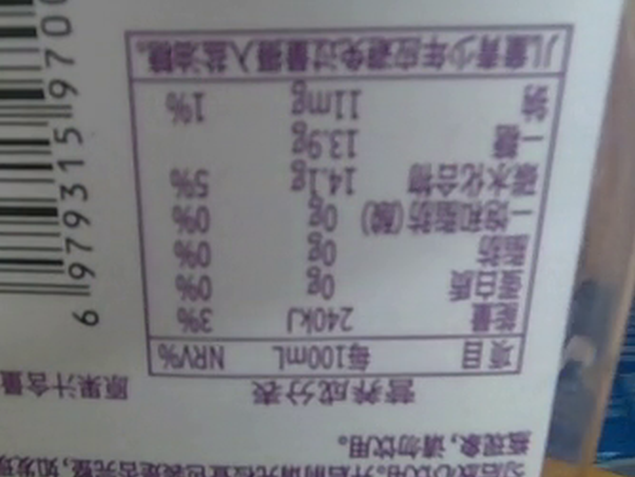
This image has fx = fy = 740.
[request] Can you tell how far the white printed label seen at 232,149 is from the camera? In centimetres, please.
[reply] 5.2
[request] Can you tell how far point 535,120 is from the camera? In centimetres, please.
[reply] 5.3
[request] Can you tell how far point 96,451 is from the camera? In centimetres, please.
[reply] 5.9
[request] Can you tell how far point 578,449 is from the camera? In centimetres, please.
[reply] 6.5
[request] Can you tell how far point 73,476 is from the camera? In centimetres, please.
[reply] 6.0
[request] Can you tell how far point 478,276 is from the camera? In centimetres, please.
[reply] 5.6
